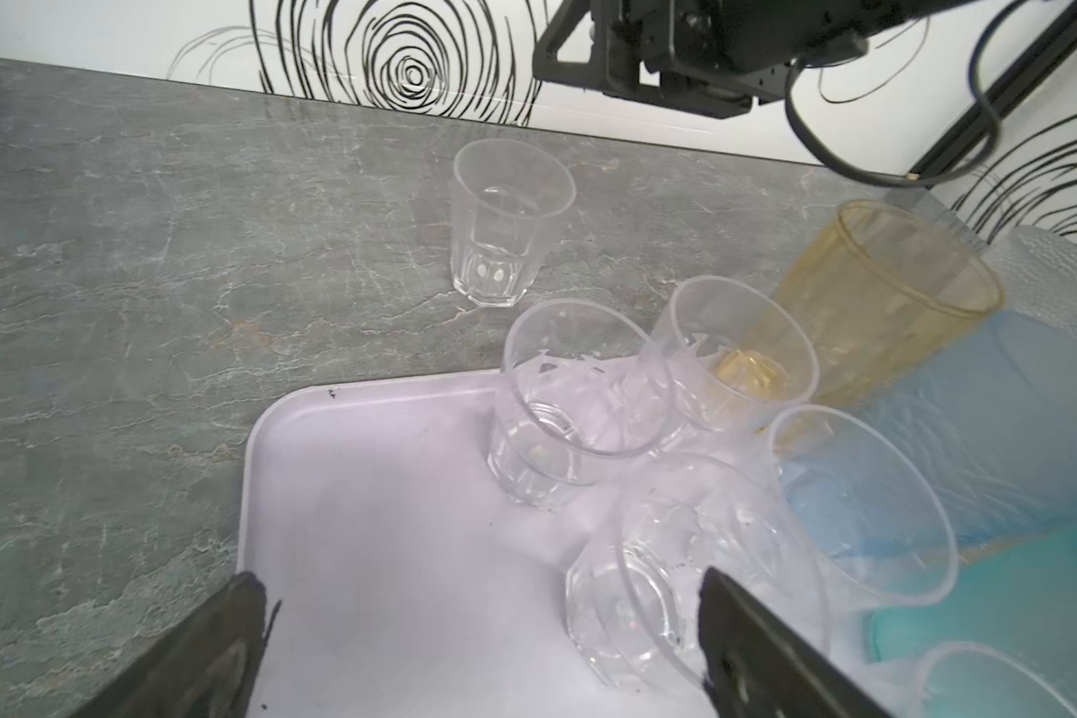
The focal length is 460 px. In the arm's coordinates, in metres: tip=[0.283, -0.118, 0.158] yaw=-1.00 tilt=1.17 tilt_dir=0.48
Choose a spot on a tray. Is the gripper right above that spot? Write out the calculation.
Tray: at (412, 572)
Going straight down, the gripper lands at: (409, 677)
Error right in the picture ≈ -0.002 m
Error up in the picture ≈ 0.041 m
Picture right, in the arm's axes = (cos(yaw), sin(yaw)) = (cos(-1.00), sin(-1.00)) = (0.540, -0.841)
Picture up, in the arm's axes = (-sin(yaw), cos(yaw)) = (0.841, 0.540)
Move = error right · picture right + error up · picture up = -0.002 · (0.540, -0.841) + 0.041 · (0.841, 0.540) = (0.033, 0.024) m
Target = tip + move = (0.283, -0.118) + (0.033, 0.024) = (0.316, -0.094) m
Distance to move = √(0.033² + 0.024²) = 0.041 m
Lined up (within 0.02 m)? 0.041 ≥ 0.02, so no
